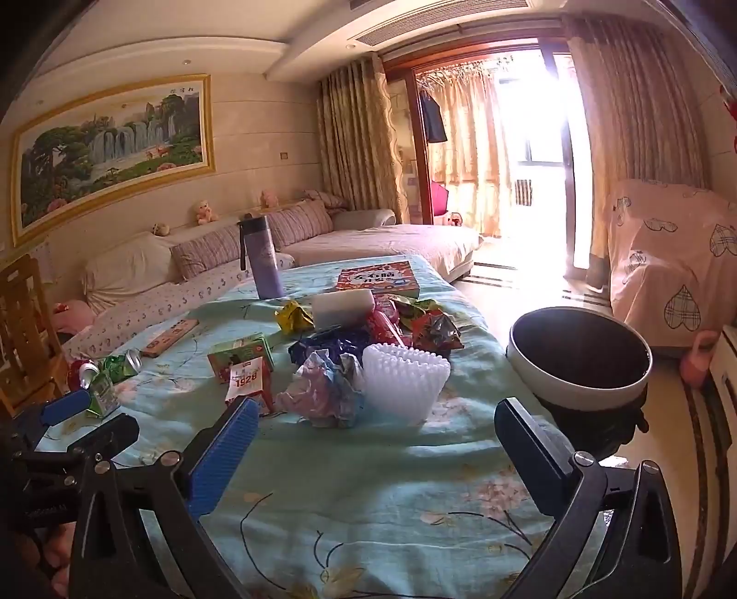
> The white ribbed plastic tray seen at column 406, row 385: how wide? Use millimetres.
73 mm
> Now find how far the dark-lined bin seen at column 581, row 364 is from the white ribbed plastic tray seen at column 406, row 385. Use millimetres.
315 mm
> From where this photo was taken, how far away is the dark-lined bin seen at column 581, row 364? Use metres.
0.352 m
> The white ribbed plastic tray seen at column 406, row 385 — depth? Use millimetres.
241 mm
